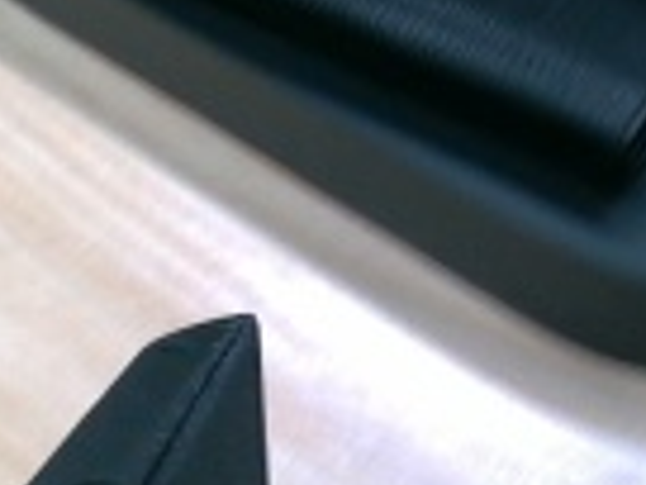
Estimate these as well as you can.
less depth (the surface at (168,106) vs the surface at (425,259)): the surface at (425,259)
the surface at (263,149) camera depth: 22.3 centimetres
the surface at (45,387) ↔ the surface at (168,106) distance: 7.1 centimetres
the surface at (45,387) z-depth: 19.8 centimetres
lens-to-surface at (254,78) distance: 20.3 centimetres
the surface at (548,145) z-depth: 20.8 centimetres
